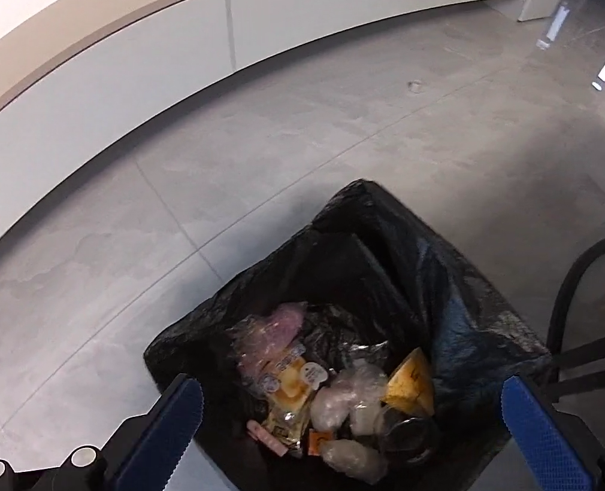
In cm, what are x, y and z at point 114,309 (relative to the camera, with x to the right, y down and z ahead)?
(-32.5, 9.9, 57.3)

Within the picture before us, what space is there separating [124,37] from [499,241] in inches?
28.08

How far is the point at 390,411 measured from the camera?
1.489ft

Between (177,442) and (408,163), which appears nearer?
(177,442)

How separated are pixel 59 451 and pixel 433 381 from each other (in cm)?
61.7

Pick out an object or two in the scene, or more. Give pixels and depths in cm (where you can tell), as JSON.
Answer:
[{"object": "yellow printed snack wrapper", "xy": [289, 381], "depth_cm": 47.0}, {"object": "small pink flat plastic case", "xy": [266, 436], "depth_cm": 43.8}, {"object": "black plastic bag", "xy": [447, 285], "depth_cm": 37.2}, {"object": "grey tiled floor", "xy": [124, 237], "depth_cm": 63.5}, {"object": "clear round plastic jar", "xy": [405, 431]}, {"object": "yellow wedge-shaped packet", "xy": [408, 381], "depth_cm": 45.9}]

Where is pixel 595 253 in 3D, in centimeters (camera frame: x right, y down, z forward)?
(62.4, -0.1, 62.0)

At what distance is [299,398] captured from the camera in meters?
0.459

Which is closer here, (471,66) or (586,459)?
(586,459)

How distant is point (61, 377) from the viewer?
51.7cm

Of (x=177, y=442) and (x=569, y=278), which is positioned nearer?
(x=177, y=442)

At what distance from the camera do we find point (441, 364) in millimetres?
400

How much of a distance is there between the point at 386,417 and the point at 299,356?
0.145 m

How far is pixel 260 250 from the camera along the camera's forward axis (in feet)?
2.037

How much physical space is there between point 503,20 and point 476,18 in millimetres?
156

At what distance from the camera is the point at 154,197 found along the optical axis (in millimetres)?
673

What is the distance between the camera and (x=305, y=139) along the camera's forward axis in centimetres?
73.6

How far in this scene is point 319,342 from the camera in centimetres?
51.7
